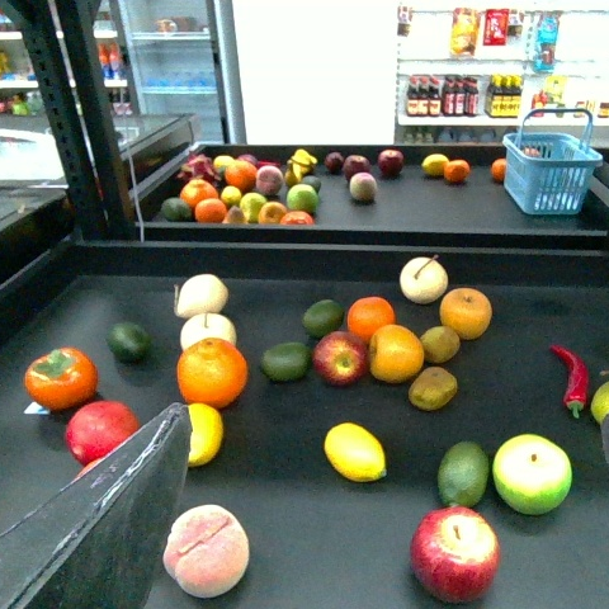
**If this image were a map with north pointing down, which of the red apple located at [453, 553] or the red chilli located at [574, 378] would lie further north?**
the red apple

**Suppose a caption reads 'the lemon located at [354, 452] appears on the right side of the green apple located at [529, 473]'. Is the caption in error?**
yes

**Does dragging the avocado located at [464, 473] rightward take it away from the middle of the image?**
yes

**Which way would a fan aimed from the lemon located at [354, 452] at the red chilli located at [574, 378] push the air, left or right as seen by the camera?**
right

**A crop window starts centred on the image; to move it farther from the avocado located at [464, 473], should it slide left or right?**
left

